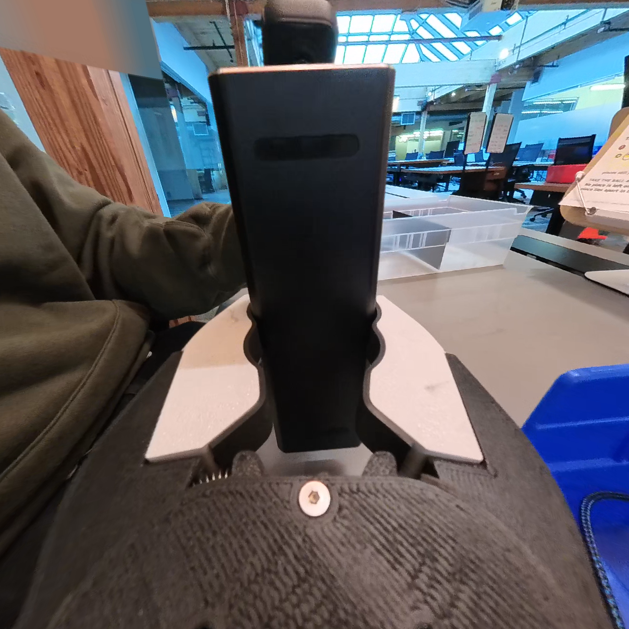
Could you estimate how much farther pixel x=212, y=3 is from the camera than pixel x=4, y=521?
Answer:
365 cm
By what amount is pixel x=577, y=0 deeper than pixel x=80, y=461?
Answer:
376 cm
Can you tell if pixel x=134, y=297 is closer to the camera than pixel x=608, y=30? Yes or no?
Answer:
yes
Judge whether pixel x=176, y=27 lies more than 1000 cm away from the camera. Yes or no?
Answer:
no
